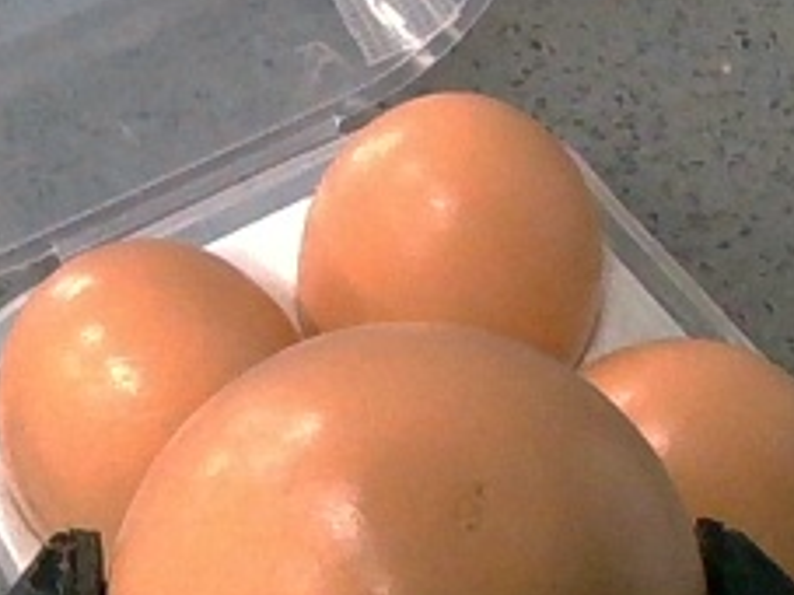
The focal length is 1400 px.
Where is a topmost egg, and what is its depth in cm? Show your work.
Location: (452, 215)
Edges: (314, 202), (598, 237)
Span in pixels = √((598 − 314)² + (237 − 202)²) = 286 px
Real span ≈ 3.9 cm
Depth = focal length × real span ÷ span in pixels = 1400 × 3.9 ÷ 286 = 19.1 cm
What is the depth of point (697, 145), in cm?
26.3
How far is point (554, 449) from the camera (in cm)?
8.8
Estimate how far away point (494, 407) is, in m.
0.089
